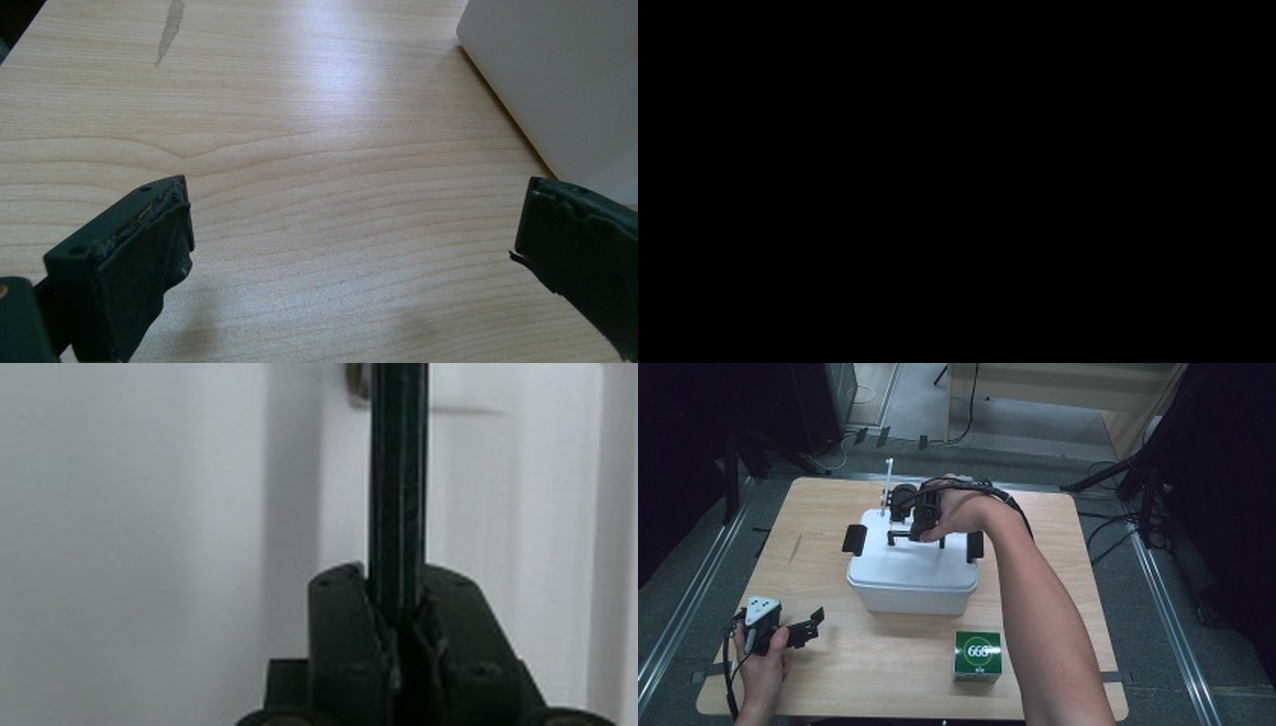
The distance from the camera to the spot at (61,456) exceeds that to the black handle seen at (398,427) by 5.3 cm.
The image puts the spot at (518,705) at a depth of 7.5 cm.
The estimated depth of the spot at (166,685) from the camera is 15.3 cm.
